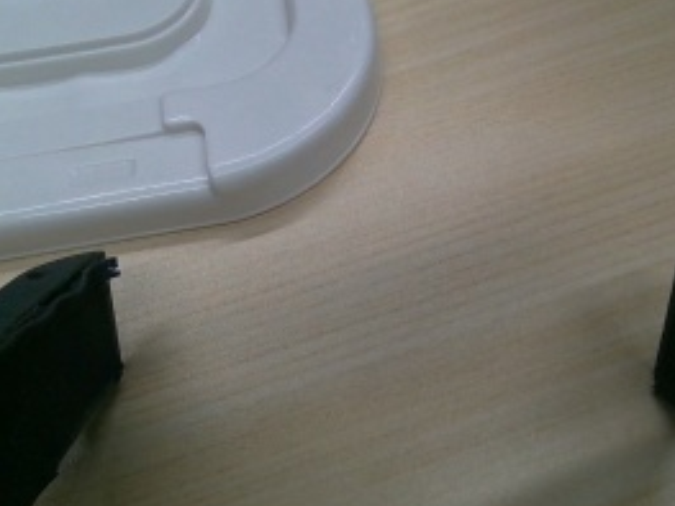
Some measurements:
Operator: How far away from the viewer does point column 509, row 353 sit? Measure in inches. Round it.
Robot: Its depth is about 4 inches.
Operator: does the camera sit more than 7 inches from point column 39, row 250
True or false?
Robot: False.
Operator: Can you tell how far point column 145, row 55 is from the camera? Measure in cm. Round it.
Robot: Its depth is about 12 centimeters.
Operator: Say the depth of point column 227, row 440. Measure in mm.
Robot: The camera is 96 millimeters from point column 227, row 440.
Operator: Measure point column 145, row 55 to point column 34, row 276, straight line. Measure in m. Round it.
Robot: About 0.06 meters, straight-line.
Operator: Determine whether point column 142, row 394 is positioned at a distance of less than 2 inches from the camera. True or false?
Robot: False.
